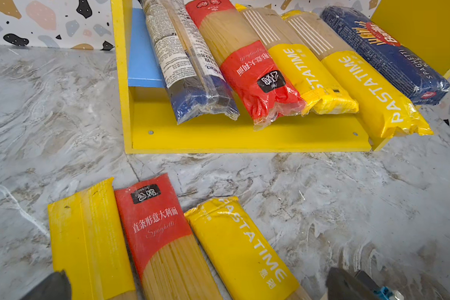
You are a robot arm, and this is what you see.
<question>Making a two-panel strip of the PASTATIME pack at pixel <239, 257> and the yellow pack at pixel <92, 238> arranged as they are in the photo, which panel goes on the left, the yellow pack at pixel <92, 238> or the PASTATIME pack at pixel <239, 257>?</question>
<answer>the yellow pack</answer>
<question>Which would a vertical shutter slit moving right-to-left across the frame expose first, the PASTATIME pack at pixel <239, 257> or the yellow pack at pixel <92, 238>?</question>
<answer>the PASTATIME pack</answer>
